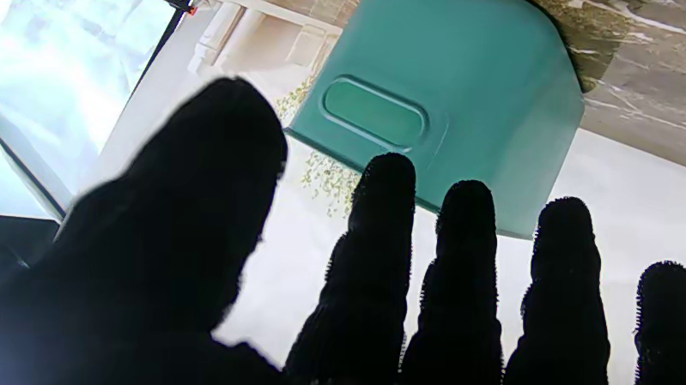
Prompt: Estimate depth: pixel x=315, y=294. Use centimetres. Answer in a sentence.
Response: Pixel x=315, y=294 sits 78.4 centimetres from the camera.

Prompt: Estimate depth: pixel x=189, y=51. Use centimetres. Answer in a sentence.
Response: Pixel x=189, y=51 sits 113.3 centimetres from the camera.

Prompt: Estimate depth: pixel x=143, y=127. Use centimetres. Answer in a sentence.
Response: Pixel x=143, y=127 sits 116.0 centimetres from the camera.

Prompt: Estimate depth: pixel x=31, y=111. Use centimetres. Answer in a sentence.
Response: Pixel x=31, y=111 sits 211.2 centimetres from the camera.

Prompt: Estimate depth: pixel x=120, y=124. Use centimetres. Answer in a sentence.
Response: Pixel x=120, y=124 sits 121.6 centimetres from the camera.

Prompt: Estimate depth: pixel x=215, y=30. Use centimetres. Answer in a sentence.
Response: Pixel x=215, y=30 sits 109.4 centimetres from the camera.

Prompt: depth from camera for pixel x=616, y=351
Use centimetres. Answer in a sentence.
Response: The estimated depth of pixel x=616, y=351 from the camera is 50.8 centimetres.

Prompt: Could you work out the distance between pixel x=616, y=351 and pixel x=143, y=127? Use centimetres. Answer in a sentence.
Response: Pixel x=616, y=351 and pixel x=143, y=127 sit about 105.7 centimetres from each other.

